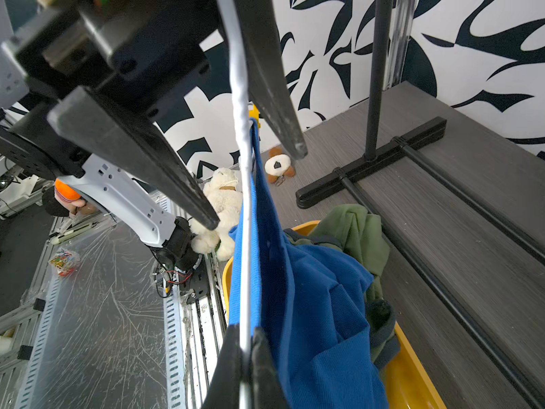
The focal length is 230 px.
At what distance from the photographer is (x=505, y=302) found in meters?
0.386

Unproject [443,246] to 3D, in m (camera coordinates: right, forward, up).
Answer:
(0.314, 0.452, -0.073)

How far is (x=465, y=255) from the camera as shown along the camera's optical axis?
0.436 metres

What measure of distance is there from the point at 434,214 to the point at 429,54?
428 mm

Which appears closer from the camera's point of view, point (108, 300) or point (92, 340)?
point (92, 340)

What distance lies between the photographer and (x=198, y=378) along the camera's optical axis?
1.360 feet

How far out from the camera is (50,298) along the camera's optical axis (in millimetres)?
594

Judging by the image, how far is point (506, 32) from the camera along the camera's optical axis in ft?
1.606

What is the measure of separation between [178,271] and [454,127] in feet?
2.432

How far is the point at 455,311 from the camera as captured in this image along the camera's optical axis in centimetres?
36.8

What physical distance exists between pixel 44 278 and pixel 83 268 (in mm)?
148

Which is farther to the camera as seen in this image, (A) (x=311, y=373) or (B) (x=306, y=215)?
(B) (x=306, y=215)

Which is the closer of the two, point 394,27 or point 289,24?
point 289,24

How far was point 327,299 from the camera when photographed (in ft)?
0.919

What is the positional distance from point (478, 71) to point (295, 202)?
1.614ft

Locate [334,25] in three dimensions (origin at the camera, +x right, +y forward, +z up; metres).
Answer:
(0.160, 0.619, 0.439)

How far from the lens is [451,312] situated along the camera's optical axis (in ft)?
1.220
